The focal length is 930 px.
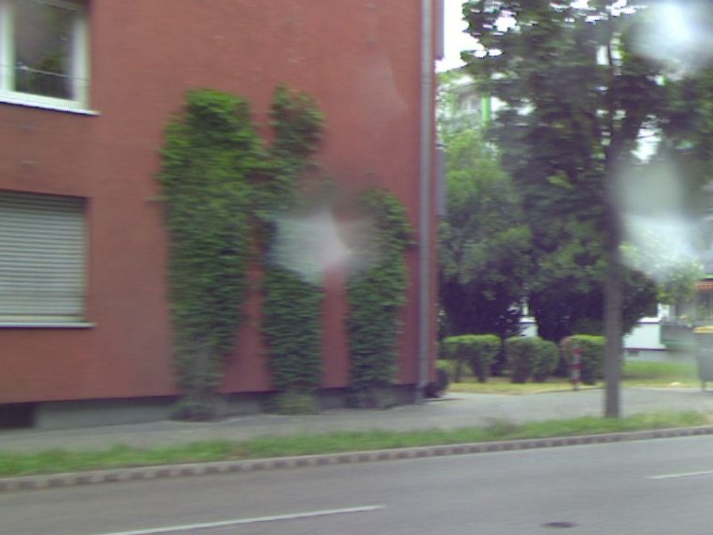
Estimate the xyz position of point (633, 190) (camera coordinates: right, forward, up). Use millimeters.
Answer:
(4489, 14655, 1232)

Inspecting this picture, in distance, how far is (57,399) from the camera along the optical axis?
13258mm

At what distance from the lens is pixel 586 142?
48.5 ft

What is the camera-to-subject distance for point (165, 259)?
13.9 m

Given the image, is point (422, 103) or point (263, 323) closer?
point (263, 323)

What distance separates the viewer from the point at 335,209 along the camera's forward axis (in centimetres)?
1553

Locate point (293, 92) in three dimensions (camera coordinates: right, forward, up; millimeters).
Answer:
(-920, 15151, 2630)

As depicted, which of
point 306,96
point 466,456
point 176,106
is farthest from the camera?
point 306,96

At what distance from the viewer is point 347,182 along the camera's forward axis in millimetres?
15702

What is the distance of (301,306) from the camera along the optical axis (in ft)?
48.6

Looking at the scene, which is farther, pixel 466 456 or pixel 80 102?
pixel 80 102

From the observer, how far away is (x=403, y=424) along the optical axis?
12.3m

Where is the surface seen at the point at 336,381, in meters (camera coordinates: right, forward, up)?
(-0.29, 15.59, -1.81)

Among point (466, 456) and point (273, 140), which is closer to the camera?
point (466, 456)

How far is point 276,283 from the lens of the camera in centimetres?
1459

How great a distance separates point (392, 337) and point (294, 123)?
3.78 meters

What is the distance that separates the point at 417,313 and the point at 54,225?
5969mm

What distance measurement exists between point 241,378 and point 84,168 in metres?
3.63

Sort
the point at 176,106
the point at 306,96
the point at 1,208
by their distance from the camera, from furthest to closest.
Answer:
the point at 306,96
the point at 176,106
the point at 1,208

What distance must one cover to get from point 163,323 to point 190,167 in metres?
2.18

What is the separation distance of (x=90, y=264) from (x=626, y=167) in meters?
7.86

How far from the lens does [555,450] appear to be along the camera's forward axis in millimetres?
10330

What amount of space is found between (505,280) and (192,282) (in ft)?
44.5
